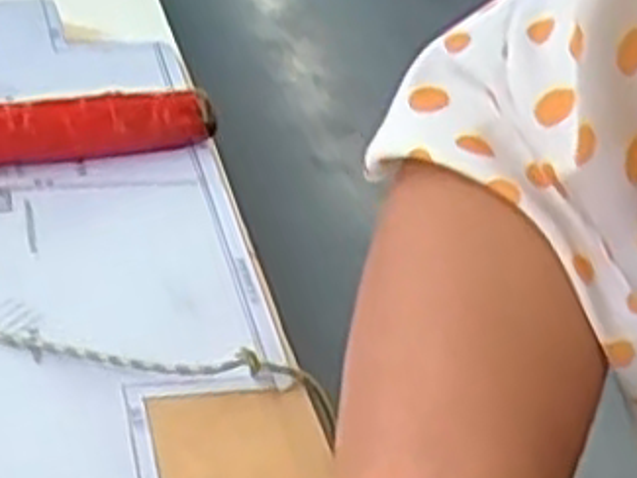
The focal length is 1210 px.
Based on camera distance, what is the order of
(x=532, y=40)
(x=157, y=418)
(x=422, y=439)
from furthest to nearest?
(x=157, y=418) > (x=532, y=40) > (x=422, y=439)

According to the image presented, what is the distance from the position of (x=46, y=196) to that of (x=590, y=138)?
9.87 inches

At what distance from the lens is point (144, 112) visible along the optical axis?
20.54 inches

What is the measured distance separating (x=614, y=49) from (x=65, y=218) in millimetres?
251

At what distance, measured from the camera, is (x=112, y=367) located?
411 mm

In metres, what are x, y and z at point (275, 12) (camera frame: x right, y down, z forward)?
(-0.086, -0.446, 2.411)

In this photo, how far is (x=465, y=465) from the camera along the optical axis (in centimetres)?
30.9

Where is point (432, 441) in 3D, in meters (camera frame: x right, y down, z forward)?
(0.029, 0.052, 0.313)

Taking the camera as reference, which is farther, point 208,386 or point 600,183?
point 208,386

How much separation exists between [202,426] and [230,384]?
0.060 ft

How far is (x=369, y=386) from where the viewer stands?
338 millimetres

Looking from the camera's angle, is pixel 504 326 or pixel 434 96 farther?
pixel 434 96

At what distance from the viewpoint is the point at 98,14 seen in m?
0.781

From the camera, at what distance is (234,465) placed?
38.9 centimetres

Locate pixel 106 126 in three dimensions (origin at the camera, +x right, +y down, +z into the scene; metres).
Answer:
(-0.092, -0.049, 0.524)

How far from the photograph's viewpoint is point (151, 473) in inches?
14.78

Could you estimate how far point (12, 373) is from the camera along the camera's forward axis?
408mm

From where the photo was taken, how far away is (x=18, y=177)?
501mm

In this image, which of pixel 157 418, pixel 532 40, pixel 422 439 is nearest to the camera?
pixel 422 439

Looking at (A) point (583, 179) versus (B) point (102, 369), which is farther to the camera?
(B) point (102, 369)

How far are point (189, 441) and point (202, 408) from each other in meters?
0.015

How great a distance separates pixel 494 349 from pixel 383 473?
4.7cm

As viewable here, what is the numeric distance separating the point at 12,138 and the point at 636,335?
0.277 m
